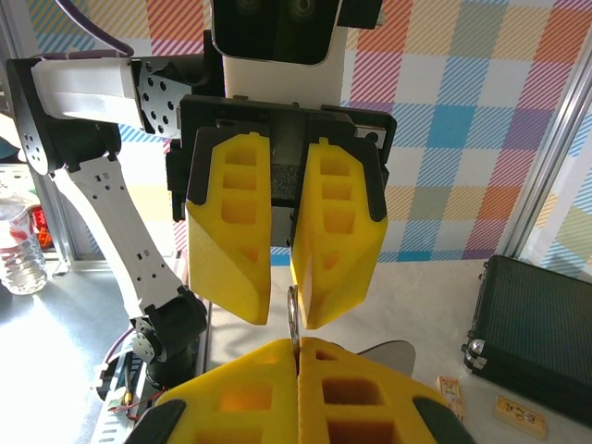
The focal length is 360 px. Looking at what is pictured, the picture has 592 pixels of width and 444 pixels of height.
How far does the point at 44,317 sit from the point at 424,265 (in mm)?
751

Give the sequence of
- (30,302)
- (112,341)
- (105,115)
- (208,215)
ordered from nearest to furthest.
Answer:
(208,215) → (105,115) → (112,341) → (30,302)

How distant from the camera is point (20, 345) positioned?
56.5 cm

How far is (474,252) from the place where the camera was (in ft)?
3.02

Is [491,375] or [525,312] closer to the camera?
[491,375]

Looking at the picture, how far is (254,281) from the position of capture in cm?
9.6

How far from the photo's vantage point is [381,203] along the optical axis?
119 millimetres

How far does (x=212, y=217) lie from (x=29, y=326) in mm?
668

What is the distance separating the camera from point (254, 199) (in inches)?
4.34

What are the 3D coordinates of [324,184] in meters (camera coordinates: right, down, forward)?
(0.011, -0.013, 0.121)

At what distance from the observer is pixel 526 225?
0.86 metres

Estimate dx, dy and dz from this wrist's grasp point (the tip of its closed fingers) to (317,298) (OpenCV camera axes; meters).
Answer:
(0.005, -0.015, 0.004)

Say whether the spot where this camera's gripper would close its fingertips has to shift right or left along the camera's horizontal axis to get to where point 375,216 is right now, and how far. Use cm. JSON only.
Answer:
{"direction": "right", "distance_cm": 2.5}

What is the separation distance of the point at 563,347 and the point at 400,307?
25.4 cm

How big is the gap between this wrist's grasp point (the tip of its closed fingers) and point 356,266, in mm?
30

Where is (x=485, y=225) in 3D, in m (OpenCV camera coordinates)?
(0.470, 0.005, 0.878)

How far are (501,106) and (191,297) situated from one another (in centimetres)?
68.8

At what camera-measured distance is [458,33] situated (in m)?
0.64

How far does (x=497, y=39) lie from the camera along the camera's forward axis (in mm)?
651

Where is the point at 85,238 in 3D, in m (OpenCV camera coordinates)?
(-0.420, 0.030, 0.735)

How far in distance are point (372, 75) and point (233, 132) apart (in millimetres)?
597

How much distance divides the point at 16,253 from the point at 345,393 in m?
0.73

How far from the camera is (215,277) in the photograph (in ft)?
0.34

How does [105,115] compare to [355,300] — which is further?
[105,115]

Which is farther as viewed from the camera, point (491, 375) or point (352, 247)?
point (491, 375)

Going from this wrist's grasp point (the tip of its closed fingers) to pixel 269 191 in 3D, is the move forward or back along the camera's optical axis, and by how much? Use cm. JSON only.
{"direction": "forward", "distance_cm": 2.0}

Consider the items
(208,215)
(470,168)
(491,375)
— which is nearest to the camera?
(208,215)
